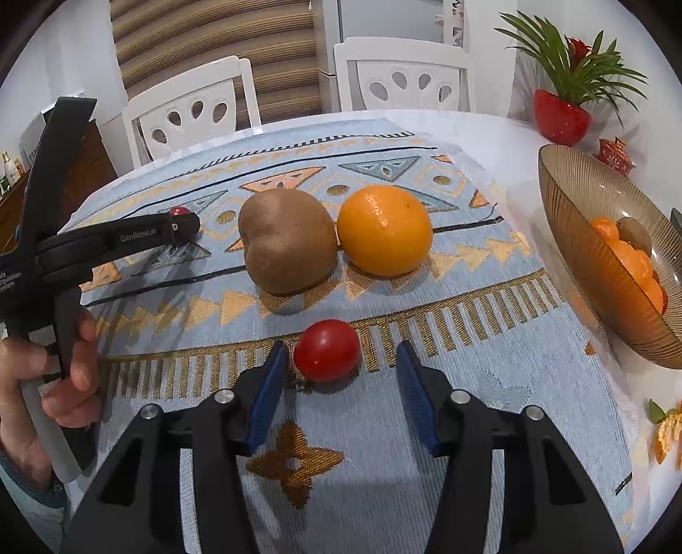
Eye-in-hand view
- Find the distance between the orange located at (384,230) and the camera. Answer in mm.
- Roughly 134 millimetres.
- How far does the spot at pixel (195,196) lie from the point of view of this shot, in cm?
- About 23.8 centimetres from the camera.
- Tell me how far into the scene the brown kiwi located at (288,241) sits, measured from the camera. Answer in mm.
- I'd estimate 128 millimetres.
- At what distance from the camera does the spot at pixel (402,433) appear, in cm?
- Roughly 10.3 centimetres.
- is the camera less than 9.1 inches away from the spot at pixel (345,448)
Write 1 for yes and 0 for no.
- 1
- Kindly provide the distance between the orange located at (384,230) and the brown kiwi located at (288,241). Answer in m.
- roughly 0.049 metres
